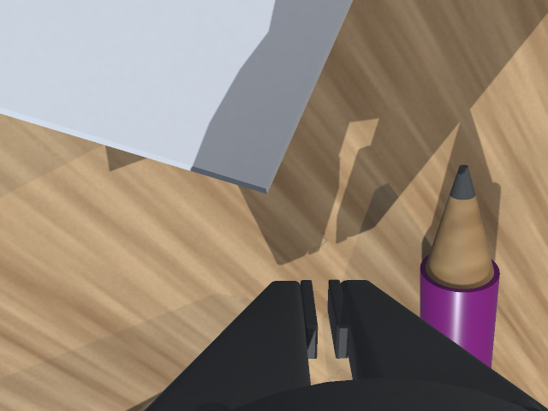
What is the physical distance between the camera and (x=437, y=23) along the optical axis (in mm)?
107

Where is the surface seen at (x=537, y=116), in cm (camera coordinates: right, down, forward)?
(6.4, -2.1, 12.5)

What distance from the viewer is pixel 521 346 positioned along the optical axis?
0.16m

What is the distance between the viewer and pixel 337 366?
14.0cm

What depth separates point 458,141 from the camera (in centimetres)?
12.1

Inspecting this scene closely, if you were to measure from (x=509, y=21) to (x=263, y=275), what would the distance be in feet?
0.25

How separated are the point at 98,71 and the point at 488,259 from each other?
10.1 centimetres

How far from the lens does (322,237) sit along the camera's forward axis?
121 mm

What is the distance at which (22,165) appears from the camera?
93 millimetres

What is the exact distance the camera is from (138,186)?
0.334ft

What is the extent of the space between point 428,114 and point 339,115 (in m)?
0.02

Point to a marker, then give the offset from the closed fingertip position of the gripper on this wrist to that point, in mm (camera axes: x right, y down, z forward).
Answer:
(461,275), offset (33, -4, 3)

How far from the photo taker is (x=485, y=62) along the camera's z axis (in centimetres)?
11.4

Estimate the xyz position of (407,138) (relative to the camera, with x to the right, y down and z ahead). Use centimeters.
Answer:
(3.0, -1.5, 11.6)

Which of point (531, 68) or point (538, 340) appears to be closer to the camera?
point (531, 68)

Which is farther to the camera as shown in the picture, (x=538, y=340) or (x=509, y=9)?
(x=538, y=340)

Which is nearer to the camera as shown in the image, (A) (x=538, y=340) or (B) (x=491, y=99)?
(B) (x=491, y=99)
